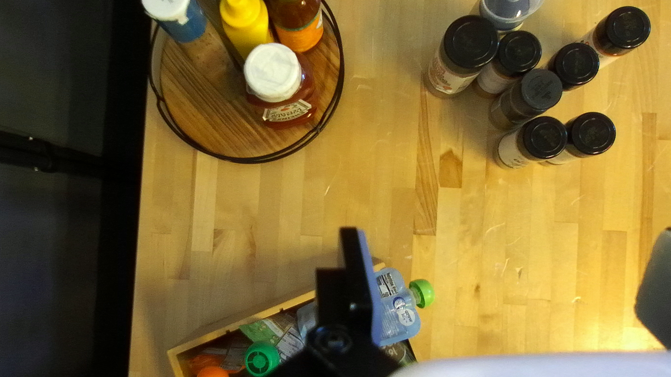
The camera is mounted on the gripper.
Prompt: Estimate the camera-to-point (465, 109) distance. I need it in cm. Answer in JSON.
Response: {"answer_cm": 64.8}

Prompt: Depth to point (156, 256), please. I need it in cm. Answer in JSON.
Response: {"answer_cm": 63.9}

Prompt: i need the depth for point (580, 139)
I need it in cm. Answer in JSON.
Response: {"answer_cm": 53.3}

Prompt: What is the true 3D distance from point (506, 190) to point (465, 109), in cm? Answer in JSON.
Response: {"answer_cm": 11.3}

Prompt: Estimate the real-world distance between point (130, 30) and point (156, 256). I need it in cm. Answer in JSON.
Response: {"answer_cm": 47.7}

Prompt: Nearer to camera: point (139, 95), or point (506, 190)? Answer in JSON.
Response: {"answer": "point (506, 190)"}

